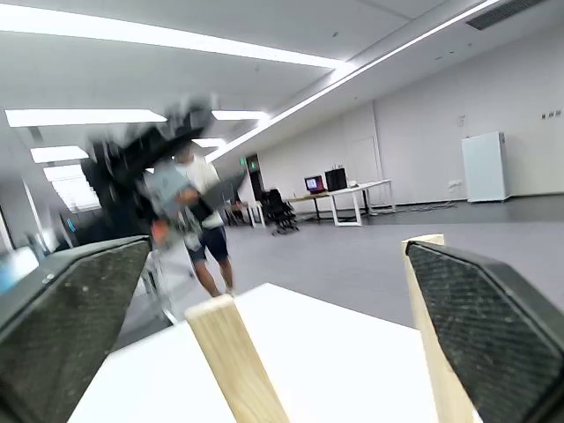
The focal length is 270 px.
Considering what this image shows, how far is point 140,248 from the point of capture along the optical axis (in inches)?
3.51

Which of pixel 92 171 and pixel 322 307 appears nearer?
pixel 92 171

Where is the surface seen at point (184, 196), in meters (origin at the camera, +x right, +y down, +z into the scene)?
(-0.077, -0.024, 0.213)

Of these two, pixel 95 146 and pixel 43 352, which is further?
pixel 95 146

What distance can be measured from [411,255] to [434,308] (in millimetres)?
20

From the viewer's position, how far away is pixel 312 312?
2.013ft

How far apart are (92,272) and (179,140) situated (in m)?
0.149

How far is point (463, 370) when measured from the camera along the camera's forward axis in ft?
0.227

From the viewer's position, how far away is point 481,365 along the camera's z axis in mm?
63

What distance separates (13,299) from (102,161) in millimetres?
187

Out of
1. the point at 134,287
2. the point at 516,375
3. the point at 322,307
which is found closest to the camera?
the point at 516,375

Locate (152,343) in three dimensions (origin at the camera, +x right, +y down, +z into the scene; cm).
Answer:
(-31.3, 28.4, 65.6)

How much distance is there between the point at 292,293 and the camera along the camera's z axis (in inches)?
29.60

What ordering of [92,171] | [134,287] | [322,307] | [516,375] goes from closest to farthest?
[516,375] < [134,287] < [92,171] < [322,307]

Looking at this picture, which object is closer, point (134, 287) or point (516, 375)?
point (516, 375)

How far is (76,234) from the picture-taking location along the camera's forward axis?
19.8cm

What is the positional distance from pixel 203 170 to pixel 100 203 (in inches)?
3.16

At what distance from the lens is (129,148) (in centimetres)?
20.4

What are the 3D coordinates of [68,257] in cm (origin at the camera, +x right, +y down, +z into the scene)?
(-5.2, 0.7, 6.5)

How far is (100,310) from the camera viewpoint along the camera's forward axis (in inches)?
2.77

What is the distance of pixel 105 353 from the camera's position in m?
0.072

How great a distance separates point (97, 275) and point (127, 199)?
152 millimetres

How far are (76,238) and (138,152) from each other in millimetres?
80
